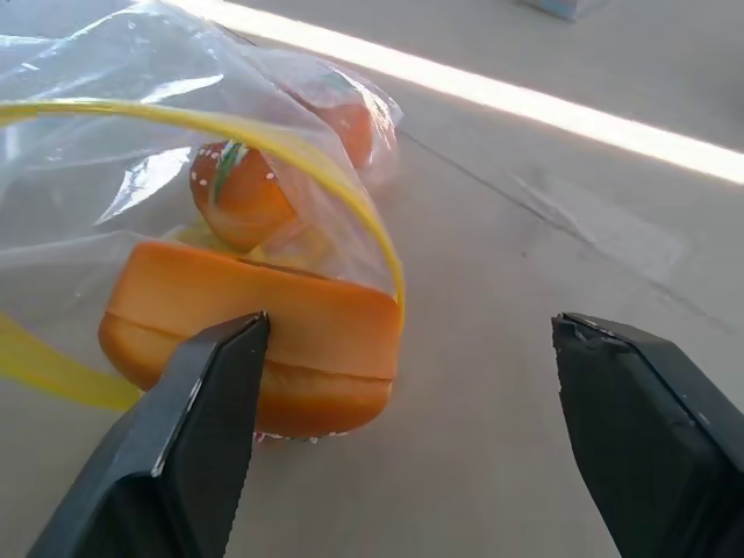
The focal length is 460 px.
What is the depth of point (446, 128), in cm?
22.6
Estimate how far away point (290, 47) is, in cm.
26.8
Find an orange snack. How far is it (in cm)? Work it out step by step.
Position in the image: (241, 202)
Opposite edges: (203, 145), (267, 236)
Apparent span = √((267 − 203)² + (236 − 145)²) = 111 px
Actual span ≈ 3.7 cm
Depth = focal length × actual span / apparent span = 460 × 3.7 / 111 = 15.3 cm
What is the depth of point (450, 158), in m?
0.211
